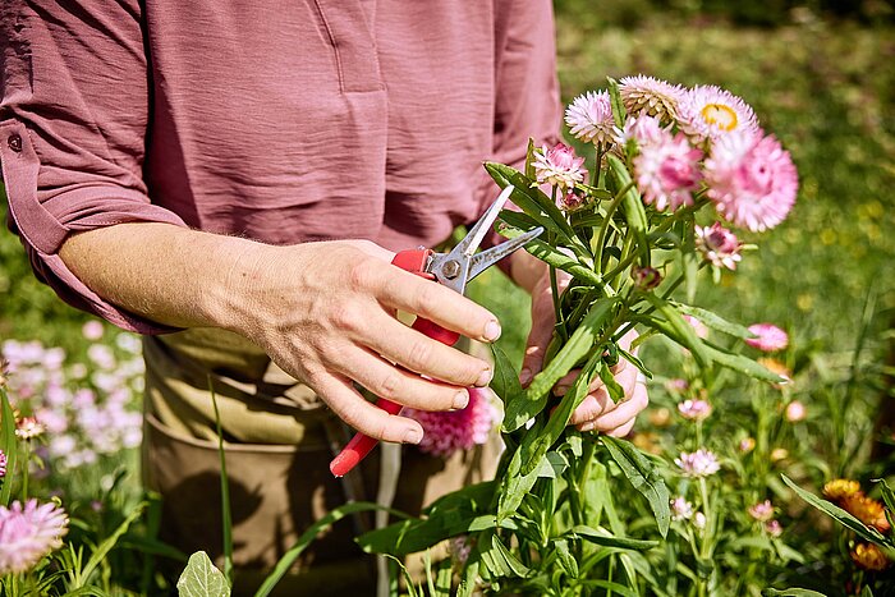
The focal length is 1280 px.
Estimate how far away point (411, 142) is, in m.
0.94
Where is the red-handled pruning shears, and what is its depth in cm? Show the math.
Pixel: (450, 278)
Opposite edges: (335, 474), (506, 188)
Apparent size = √((506 - 335)² + (474 - 188)²) = 333 px
Actual size ≈ 19.5 cm
Depth = focal length × actual size / apparent size = 1280 × 19.5 / 333 = 75.0 cm
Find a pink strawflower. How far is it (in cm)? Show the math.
Pixel: (751, 180)
Opposite edges: (725, 136), (776, 224)
Apparent size = √((776 - 725)² + (224 - 136)²) = 102 px
Actual size ≈ 5.0 cm
Depth = focal length × actual size / apparent size = 1280 × 5.0 / 102 = 62.7 cm
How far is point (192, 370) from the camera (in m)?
1.01
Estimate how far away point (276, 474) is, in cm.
104.3
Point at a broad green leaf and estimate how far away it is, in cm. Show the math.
Pixel: (559, 366)
Opposite edges: (505, 431), (615, 298)
Apparent size = √((615 - 505)² + (431 - 298)²) = 173 px
Actual size ≈ 9.3 cm
Depth = focal length × actual size / apparent size = 1280 × 9.3 / 173 = 68.8 cm
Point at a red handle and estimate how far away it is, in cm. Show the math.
Pixel: (386, 405)
Opposite edges: (343, 474), (430, 249)
Apparent size = √((430 - 343)² + (474 - 249)²) = 241 px
Actual size ≈ 14.5 cm
Depth = focal length × actual size / apparent size = 1280 × 14.5 / 241 = 77.0 cm
